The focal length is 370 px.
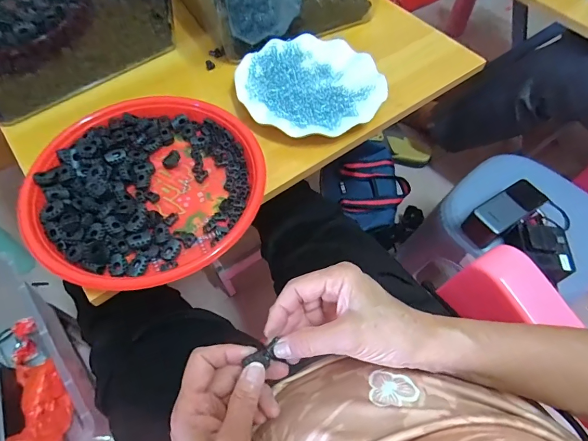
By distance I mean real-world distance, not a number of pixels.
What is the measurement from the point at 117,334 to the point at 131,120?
0.263 metres

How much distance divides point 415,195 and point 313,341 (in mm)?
753

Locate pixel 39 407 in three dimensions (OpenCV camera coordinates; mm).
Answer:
(-351, 258, 516)

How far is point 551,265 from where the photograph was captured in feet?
1.810

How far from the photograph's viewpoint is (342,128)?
0.439 metres

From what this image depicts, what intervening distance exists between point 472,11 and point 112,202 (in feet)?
4.790

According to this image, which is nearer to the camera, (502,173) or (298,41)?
(298,41)

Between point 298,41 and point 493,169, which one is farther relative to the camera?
point 493,169

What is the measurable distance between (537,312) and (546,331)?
74mm

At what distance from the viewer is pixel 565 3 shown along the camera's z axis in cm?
65.1

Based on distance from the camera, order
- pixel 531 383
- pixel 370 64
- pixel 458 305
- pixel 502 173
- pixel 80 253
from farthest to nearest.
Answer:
pixel 502 173 → pixel 370 64 → pixel 458 305 → pixel 80 253 → pixel 531 383

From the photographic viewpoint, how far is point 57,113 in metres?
0.472

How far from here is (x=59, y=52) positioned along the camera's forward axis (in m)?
0.445

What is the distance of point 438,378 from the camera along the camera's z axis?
29.3 cm

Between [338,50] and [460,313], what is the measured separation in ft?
1.246

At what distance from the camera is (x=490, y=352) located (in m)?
0.272

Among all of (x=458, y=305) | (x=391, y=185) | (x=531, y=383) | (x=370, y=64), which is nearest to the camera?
(x=531, y=383)

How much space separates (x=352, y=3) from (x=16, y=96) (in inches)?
18.57

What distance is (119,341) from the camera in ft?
1.523

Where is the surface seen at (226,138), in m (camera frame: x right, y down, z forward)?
(-0.078, -0.096, 0.434)

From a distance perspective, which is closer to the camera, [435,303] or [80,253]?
[80,253]

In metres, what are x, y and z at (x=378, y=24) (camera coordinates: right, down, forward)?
(0.136, -0.316, 0.602)

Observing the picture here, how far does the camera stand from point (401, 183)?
97.7cm
